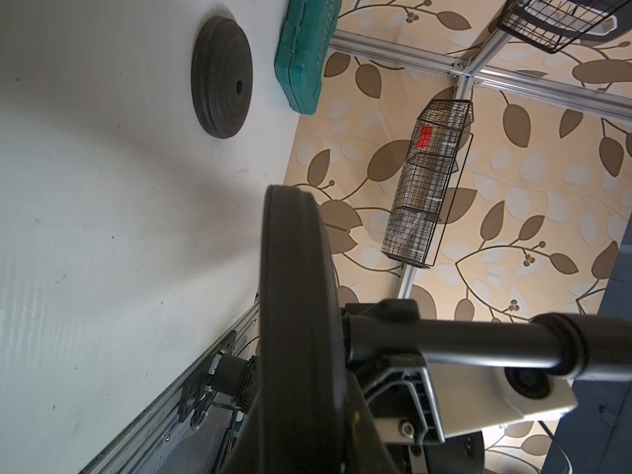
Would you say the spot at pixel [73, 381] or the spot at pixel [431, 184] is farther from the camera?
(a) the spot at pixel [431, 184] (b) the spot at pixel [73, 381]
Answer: (a) the spot at pixel [431, 184]
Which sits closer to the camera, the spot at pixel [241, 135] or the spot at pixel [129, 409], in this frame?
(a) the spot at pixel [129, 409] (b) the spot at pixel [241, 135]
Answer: (a) the spot at pixel [129, 409]
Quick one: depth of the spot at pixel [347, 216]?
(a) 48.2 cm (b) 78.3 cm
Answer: (b) 78.3 cm
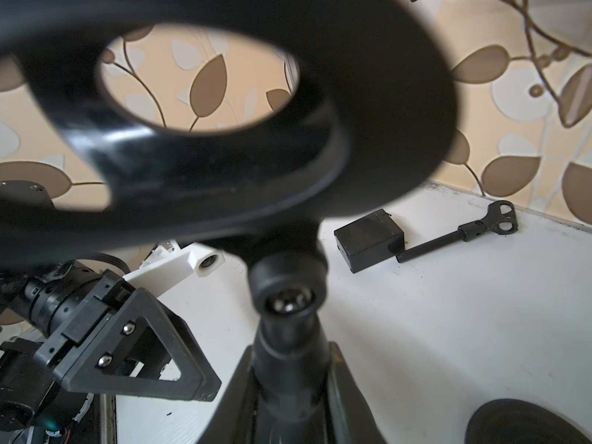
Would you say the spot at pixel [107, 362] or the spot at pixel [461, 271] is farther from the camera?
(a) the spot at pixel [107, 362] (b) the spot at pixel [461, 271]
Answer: (b) the spot at pixel [461, 271]
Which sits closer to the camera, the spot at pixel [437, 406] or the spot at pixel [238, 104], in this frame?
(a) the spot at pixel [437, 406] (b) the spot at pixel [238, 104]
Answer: (a) the spot at pixel [437, 406]
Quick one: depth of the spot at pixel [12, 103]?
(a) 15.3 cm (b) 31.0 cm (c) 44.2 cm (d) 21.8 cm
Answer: (c) 44.2 cm
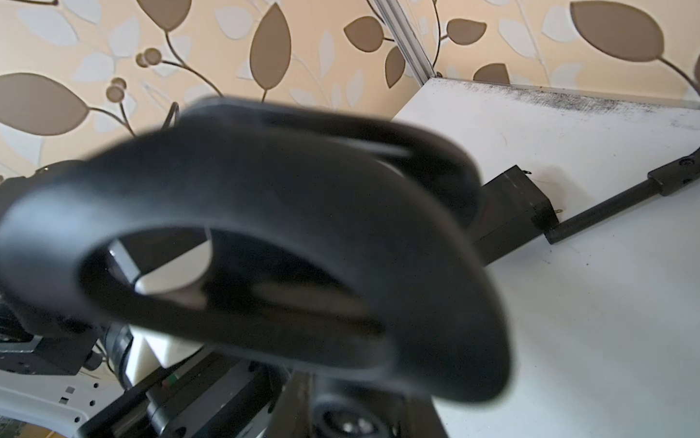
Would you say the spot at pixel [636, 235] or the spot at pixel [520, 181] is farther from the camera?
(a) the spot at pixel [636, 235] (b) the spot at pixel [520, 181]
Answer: (b) the spot at pixel [520, 181]
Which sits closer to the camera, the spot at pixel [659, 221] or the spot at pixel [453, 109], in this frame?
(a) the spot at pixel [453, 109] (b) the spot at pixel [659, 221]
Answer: (b) the spot at pixel [659, 221]
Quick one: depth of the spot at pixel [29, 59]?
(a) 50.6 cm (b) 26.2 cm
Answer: (a) 50.6 cm
